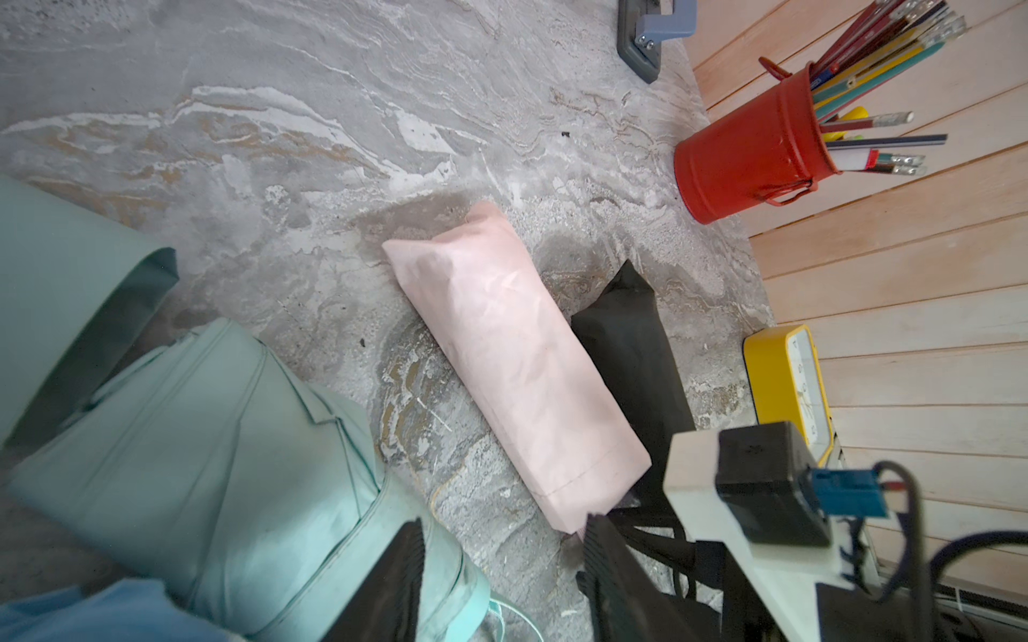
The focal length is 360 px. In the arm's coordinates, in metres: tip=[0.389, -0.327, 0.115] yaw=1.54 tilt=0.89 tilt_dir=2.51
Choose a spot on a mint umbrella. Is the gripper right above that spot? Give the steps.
Mint umbrella: at (211, 444)
Spot straight below the gripper: (415, 493)
Gap right in the picture ≈ -0.068 m
Gap up in the picture ≈ 0.021 m
Picture right, in the arm's axes = (cos(yaw), sin(yaw)) = (cos(1.54), sin(1.54)) = (0.031, 1.000)
Picture up, in the arm's axes = (-sin(yaw), cos(yaw)) = (-1.000, 0.031)
Move = gap right × picture right + gap up × picture up = -0.068 × (0.031, 1.000) + 0.021 × (-1.000, 0.031) = (-0.023, -0.067) m
Target = tip + move = (0.389, -0.327) + (-0.023, -0.067) = (0.366, -0.394) m
Length of the move = √((-0.023)² + (-0.067)²) = 0.071 m
Lined up (within 0.02 m)? 0.071 ≥ 0.02, so no
